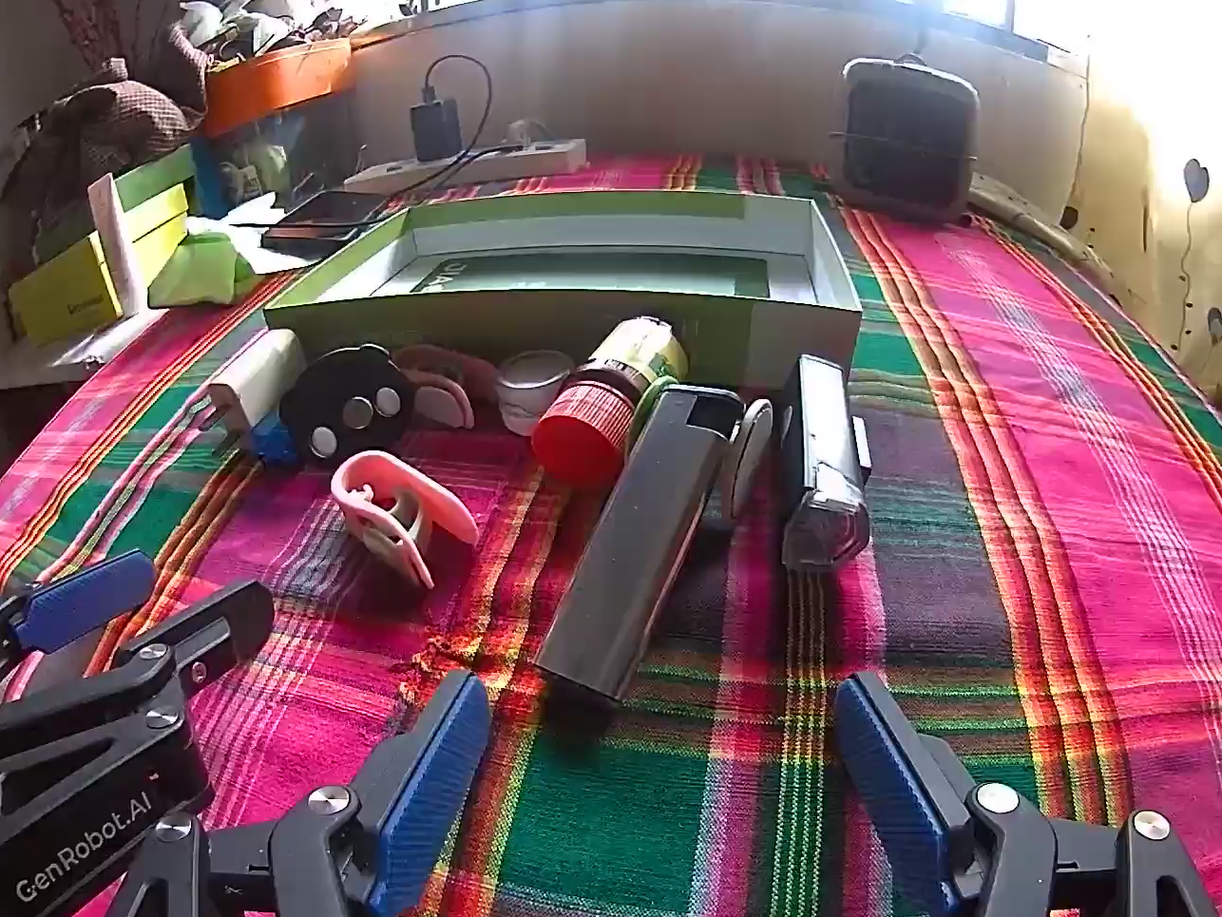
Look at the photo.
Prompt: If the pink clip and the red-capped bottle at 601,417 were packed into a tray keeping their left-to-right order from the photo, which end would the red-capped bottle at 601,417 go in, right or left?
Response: right

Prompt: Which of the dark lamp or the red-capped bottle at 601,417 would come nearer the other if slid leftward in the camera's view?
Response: the dark lamp

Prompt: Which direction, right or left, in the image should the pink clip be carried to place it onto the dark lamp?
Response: right

